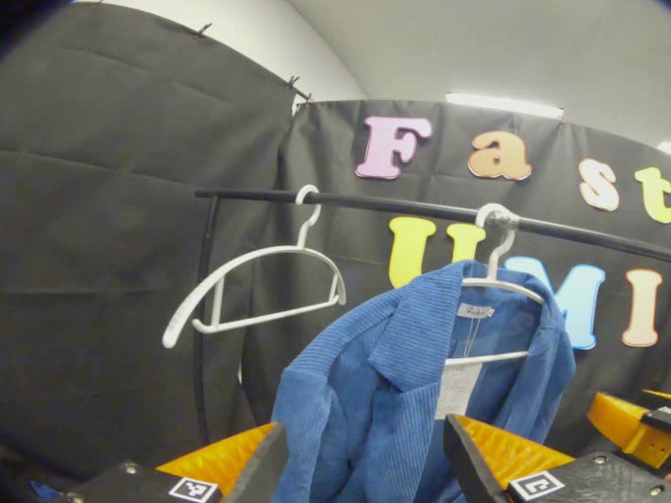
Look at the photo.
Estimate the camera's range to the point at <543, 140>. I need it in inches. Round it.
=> approx. 37 in
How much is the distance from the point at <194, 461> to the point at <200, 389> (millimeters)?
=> approx. 582 mm
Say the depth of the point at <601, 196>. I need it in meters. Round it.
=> approx. 0.78 m
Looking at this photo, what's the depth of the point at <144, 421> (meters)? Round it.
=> approx. 0.78 m
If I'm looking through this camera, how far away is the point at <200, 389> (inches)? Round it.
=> approx. 22 in
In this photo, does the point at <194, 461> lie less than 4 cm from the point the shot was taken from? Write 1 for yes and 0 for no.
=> 0
